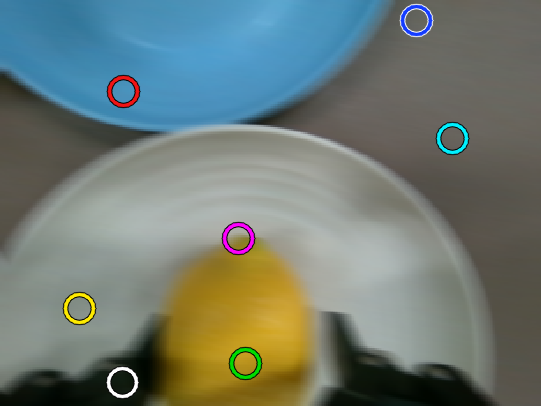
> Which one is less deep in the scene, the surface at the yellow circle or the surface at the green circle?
surface at the green circle
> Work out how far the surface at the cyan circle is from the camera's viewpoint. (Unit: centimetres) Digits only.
16.8
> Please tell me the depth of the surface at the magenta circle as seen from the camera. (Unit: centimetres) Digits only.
13.7
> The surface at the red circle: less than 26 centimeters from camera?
yes
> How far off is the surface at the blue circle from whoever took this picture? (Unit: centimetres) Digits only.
16.1
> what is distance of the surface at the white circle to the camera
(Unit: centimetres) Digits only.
9.9
